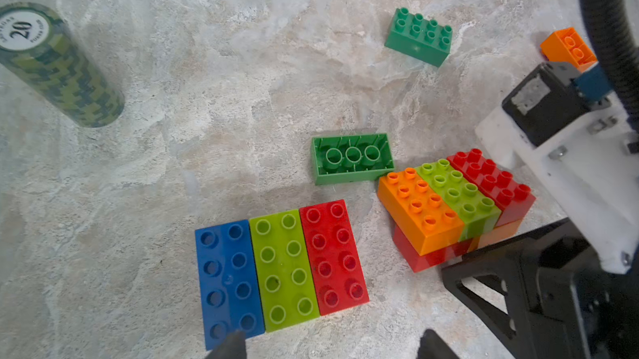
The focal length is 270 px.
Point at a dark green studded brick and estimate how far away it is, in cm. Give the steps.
Position in the image: (419, 36)
Edges: (391, 25), (450, 49)
Size in the image = √((450 - 391)² + (49 - 25)²) = 64 px
True size ≈ 6.3 cm
Distance = focal length · true size / size in the image = 270 · 6.3 / 64 = 26.6 cm
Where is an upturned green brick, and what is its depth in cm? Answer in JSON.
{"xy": [351, 158], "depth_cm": 22.1}
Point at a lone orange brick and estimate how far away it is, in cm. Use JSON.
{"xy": [568, 46], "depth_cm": 29.7}
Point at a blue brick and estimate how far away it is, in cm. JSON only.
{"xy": [227, 279], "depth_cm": 15.2}
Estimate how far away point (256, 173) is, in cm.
21.5
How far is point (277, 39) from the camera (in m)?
0.261
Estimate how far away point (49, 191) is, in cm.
18.7
